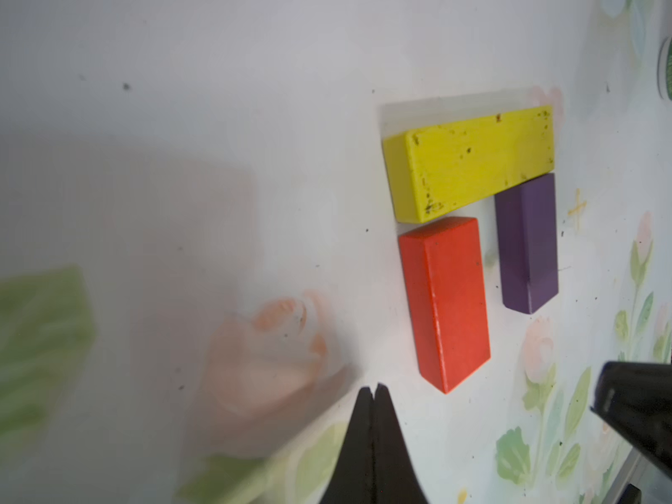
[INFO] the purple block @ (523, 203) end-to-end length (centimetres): 6.0
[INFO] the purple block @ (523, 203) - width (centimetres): 3.0
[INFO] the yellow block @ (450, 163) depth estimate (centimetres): 9.9
